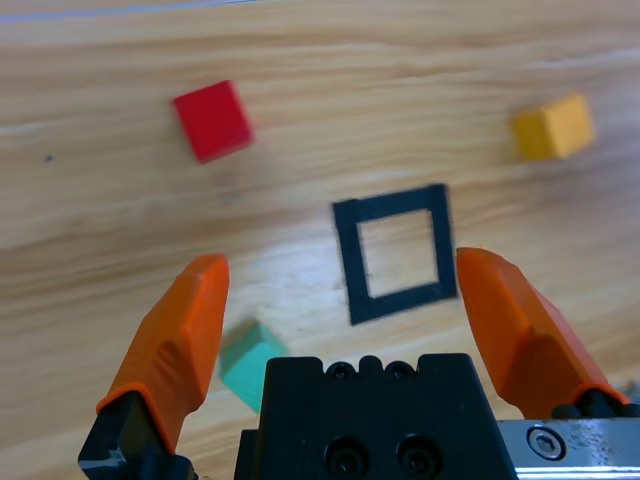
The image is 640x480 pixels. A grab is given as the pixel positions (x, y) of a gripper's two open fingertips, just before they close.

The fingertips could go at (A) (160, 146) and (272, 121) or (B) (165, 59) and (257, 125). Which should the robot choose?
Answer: A

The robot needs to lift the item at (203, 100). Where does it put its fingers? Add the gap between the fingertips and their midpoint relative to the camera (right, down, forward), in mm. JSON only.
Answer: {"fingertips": [[173, 143], [256, 112]], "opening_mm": 61, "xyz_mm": [-72, -81, 275]}

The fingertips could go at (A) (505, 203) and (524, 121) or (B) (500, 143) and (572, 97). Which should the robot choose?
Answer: B

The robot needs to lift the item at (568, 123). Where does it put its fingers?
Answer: [[519, 172], [535, 89]]

